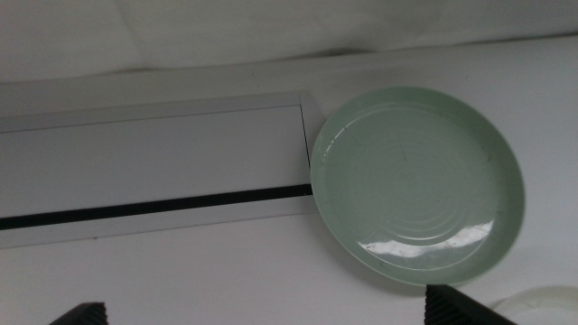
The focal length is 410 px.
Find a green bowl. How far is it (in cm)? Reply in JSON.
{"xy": [417, 184], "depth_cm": 37.4}
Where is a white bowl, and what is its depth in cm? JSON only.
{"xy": [542, 305], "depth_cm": 33.1}
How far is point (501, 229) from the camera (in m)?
0.35
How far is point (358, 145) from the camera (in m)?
0.39
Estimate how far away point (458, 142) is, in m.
0.39
